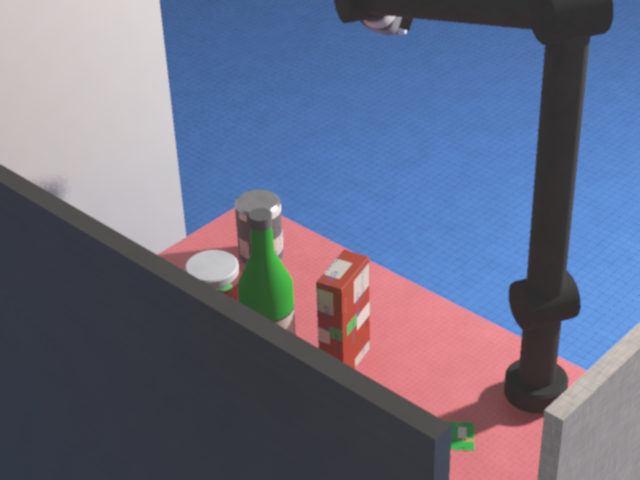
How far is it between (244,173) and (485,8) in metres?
2.215

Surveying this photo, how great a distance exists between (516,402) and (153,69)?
89.4 centimetres

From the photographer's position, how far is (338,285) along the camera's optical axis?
1.702 m

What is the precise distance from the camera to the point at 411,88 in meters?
4.055

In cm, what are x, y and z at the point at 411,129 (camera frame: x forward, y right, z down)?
(384.3, 28.4, -34.3)

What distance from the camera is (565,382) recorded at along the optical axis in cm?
173.0

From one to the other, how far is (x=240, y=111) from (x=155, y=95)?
1767 millimetres

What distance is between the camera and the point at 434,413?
1.737m

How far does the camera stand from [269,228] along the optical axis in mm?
1620

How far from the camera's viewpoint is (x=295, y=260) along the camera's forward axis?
203.9cm

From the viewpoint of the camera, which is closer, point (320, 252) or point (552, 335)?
point (552, 335)

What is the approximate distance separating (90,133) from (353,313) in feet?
2.106

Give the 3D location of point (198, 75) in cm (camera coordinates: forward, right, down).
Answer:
(417.2, -40.9, -55.4)

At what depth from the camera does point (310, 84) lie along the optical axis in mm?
4098

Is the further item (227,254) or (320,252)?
(320,252)

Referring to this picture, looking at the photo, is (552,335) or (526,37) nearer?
(552,335)

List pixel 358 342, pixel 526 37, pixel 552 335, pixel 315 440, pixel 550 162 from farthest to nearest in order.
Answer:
pixel 526 37, pixel 358 342, pixel 552 335, pixel 550 162, pixel 315 440

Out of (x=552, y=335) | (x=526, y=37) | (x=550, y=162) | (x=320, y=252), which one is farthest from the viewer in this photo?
(x=526, y=37)

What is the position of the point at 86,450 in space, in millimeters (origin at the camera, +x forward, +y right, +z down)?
(1369, -258, 233)

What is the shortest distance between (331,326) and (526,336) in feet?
0.890

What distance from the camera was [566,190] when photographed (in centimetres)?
153.5

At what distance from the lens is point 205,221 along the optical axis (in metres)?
3.470

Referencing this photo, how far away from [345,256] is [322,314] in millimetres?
89
